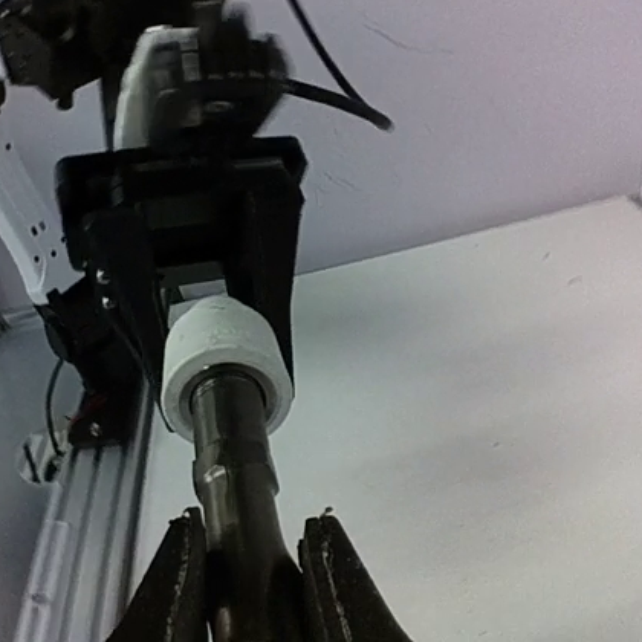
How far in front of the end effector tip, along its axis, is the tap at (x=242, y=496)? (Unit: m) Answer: 0.009 m
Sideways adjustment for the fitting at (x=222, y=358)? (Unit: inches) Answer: Left by 0.4 in
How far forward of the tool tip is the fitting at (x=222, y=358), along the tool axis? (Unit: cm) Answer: 5.4 cm
